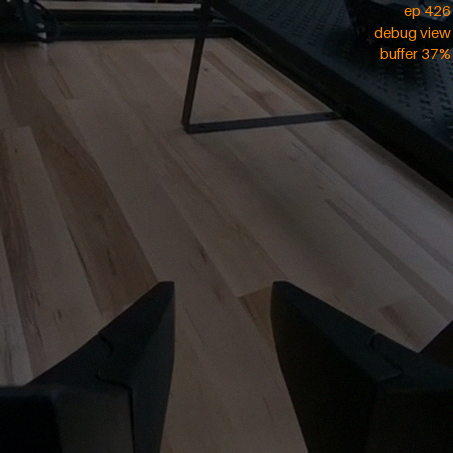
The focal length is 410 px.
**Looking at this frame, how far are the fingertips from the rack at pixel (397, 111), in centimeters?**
14.5

